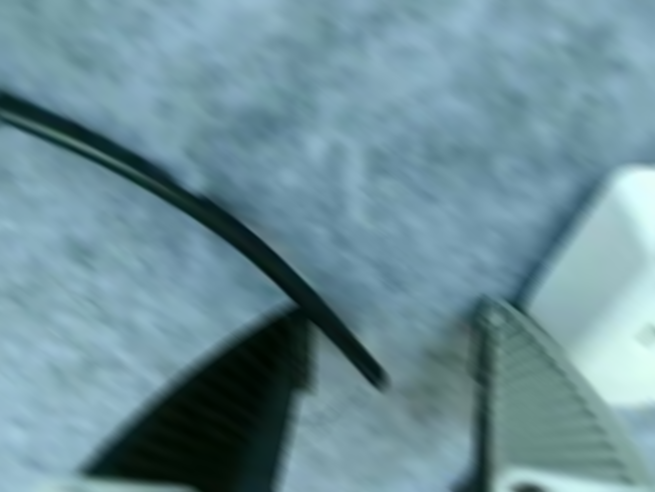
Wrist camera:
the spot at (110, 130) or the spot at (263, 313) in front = spot at (110, 130)
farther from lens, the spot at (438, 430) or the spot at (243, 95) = spot at (438, 430)
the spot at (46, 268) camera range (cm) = 13
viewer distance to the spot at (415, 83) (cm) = 10
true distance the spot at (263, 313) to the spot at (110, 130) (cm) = 5
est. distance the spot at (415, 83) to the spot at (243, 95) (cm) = 3
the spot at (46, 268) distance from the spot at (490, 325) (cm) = 9
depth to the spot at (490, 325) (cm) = 12
